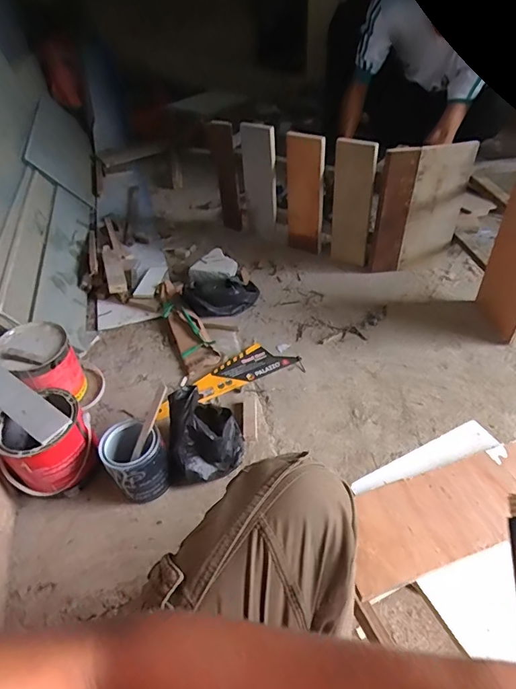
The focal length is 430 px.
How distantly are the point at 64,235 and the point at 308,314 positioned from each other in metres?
0.861

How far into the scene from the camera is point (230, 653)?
0.240m

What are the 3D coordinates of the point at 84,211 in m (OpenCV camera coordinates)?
(-0.657, -0.504, 1.632)

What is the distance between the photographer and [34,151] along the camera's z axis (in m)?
1.858

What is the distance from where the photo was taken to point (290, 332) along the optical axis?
113.2cm

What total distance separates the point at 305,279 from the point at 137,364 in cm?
55.3

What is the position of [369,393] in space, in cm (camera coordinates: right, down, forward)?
(24.9, 11.0, 96.2)

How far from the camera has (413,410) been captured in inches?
36.49

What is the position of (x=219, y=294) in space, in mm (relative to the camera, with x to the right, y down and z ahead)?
(-104, -135, 1161)

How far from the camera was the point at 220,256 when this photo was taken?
50.85 inches

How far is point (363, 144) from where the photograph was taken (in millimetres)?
1107

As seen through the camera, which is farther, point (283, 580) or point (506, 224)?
point (506, 224)

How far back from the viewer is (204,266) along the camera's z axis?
1250 millimetres

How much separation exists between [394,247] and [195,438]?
0.807m

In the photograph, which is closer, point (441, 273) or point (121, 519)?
point (121, 519)

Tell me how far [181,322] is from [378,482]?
721mm

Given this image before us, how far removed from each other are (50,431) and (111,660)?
1.901 feet

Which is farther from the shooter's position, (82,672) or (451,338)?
(451,338)

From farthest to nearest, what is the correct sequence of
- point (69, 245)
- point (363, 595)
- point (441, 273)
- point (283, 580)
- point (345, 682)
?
point (69, 245), point (441, 273), point (363, 595), point (283, 580), point (345, 682)

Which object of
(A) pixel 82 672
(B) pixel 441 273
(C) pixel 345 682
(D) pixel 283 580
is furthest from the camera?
(B) pixel 441 273

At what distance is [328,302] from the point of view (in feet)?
3.958

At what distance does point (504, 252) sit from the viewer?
1.025 meters

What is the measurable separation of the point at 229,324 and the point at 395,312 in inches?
17.59
